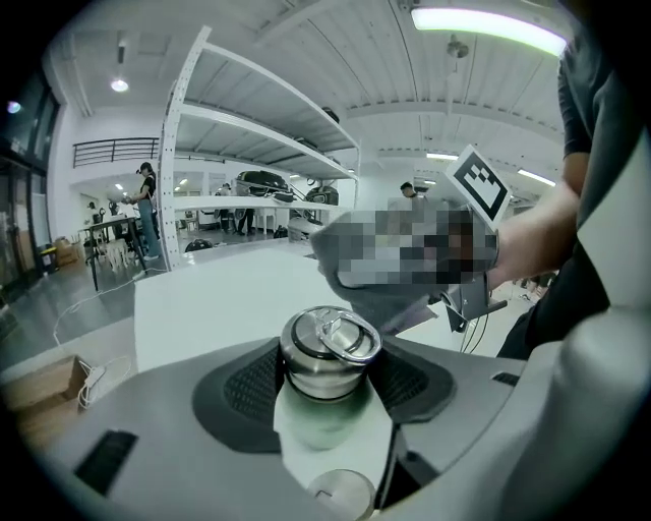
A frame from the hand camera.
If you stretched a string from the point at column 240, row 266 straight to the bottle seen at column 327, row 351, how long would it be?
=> 0.565 metres.
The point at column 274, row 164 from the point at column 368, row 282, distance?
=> 1.632 metres.
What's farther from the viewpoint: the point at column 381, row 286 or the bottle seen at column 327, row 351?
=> The point at column 381, row 286.
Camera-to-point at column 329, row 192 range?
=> 1.722 metres.
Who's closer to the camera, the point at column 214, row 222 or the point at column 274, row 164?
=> The point at column 274, row 164.
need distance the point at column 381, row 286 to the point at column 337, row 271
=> 0.041 metres.
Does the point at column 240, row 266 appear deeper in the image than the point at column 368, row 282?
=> Yes.
